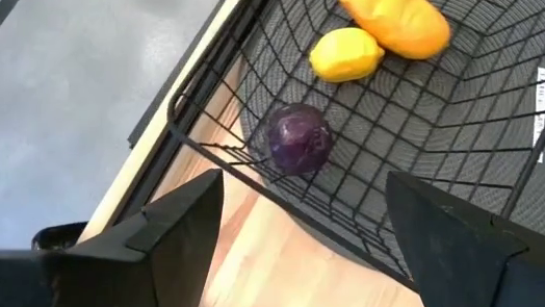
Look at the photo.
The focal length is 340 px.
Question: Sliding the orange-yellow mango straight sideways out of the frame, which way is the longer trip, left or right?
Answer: Left.

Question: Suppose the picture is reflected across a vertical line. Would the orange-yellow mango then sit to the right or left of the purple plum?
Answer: Left.

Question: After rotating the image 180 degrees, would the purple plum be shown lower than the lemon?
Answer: No.

